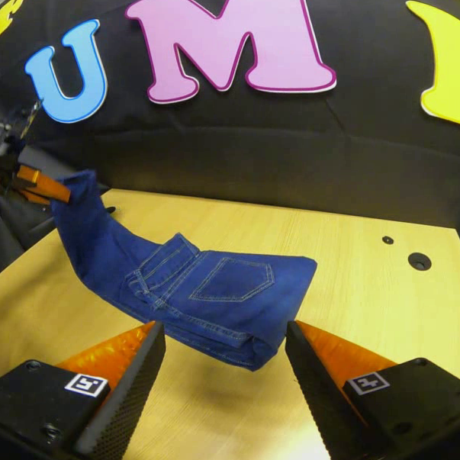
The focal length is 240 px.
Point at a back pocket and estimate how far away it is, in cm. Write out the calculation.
Position in the image: (238, 278)
Edge pixels: (205, 278), (273, 281)
Size in pixels = sqrt((273 - 205)**2 + (281 - 278)**2) = 68 px
Physical size ~ 11.8 cm
Depth = focal length * physical size / size in pixels = 240 * 11.8 / 68 = 41.6 cm
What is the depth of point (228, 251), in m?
0.50
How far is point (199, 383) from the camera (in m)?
0.26
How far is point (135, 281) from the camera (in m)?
0.44
